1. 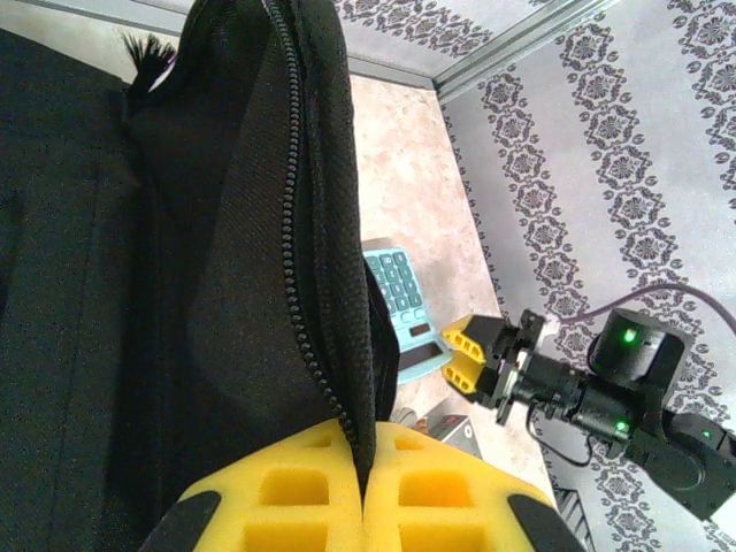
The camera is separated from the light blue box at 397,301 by 0.497 meters.
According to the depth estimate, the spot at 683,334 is 0.383 meters from the camera.
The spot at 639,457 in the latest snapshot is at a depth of 0.381 meters.
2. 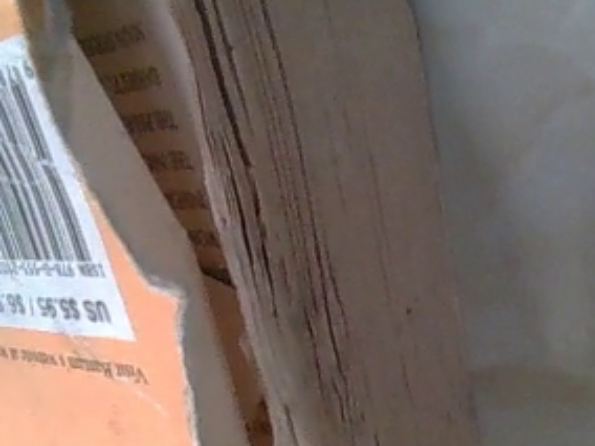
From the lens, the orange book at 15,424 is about 0.113 meters away.
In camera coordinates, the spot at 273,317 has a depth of 0.071 meters.
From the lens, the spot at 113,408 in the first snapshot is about 0.219 meters away.
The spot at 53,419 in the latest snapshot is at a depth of 0.104 meters.
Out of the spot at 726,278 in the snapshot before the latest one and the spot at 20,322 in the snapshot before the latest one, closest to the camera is the spot at 20,322 in the snapshot before the latest one.
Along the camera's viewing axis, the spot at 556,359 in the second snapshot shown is 0.082 meters out.
